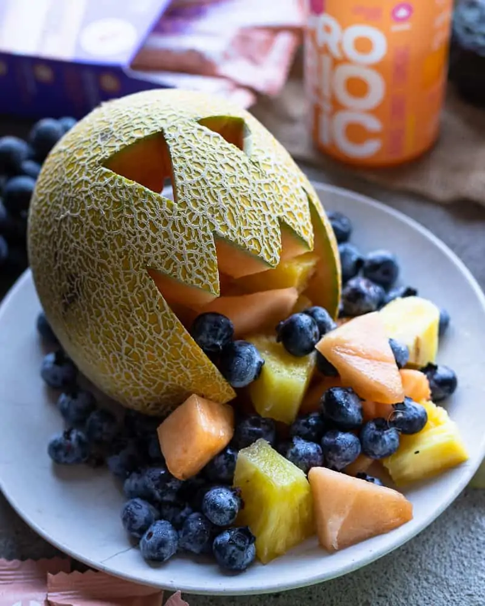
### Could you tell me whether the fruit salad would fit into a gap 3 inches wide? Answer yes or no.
no

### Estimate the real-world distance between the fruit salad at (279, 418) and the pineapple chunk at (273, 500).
My estimate is 1.7 inches.

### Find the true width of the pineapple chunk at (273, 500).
Something like 1.1 inches.

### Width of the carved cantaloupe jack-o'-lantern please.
Somewhere near 5.2 inches.

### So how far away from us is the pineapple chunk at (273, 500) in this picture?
The depth is 18.0 inches.

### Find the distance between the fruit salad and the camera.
About 19.2 inches.

